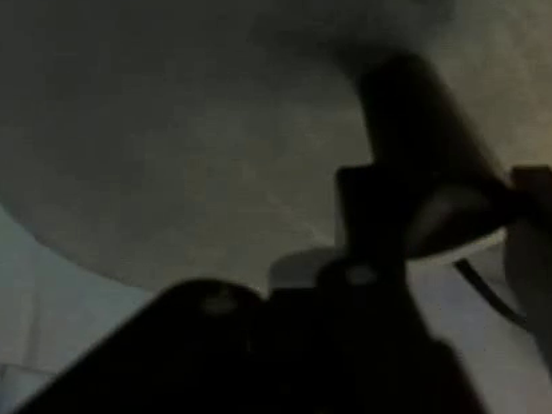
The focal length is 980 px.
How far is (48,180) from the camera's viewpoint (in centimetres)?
18.4

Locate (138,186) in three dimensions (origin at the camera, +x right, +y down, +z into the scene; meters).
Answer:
(-0.027, -0.004, 0.191)

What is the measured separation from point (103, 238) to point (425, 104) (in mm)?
74

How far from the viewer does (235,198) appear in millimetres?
199

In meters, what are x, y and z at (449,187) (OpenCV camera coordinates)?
(0.027, -0.003, 0.151)

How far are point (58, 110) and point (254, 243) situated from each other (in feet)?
0.188

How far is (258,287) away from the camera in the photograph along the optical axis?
22.3cm

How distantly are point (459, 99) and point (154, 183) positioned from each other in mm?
61

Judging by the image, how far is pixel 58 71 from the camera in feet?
0.540

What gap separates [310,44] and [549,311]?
0.200 feet

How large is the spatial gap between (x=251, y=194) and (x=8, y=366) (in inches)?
8.36

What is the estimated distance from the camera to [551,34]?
0.591ft

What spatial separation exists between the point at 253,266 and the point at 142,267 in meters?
0.024

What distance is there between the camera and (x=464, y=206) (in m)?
0.153

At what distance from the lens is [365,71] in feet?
0.583

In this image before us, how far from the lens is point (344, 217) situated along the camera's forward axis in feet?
0.507

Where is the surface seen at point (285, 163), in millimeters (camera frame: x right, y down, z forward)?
(2, -9, 193)

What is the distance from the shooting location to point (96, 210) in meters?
0.194
